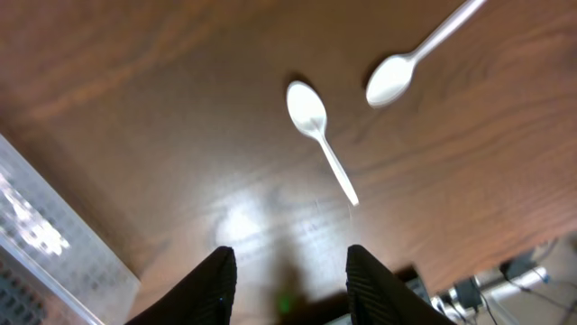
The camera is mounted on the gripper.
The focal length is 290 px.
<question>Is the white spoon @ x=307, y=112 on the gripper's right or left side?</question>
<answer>right</answer>
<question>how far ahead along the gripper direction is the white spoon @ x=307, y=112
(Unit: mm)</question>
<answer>241 millimetres</answer>
